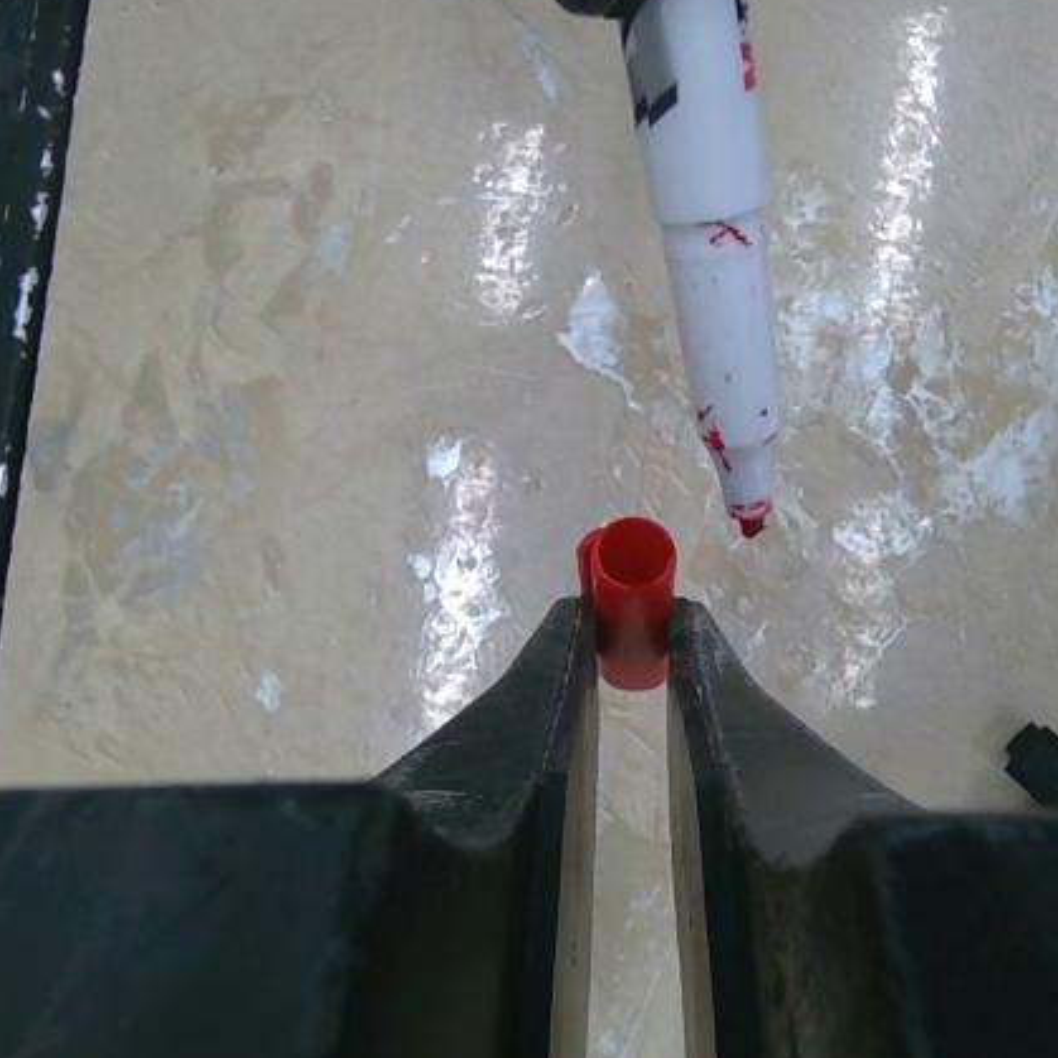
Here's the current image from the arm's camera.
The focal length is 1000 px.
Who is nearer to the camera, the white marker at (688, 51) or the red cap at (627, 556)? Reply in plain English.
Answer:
Comparing the white marker at (688, 51) and the red cap at (627, 556), the smaller distance from the camera belongs to the white marker.
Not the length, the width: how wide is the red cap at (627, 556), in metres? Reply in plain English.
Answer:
Width-wise, the red cap at (627, 556) comes in at 0.011 metres.
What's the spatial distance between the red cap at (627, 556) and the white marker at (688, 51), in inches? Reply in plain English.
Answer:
From the red cap at (627, 556) to the white marker at (688, 51) it is 3.1 inches.
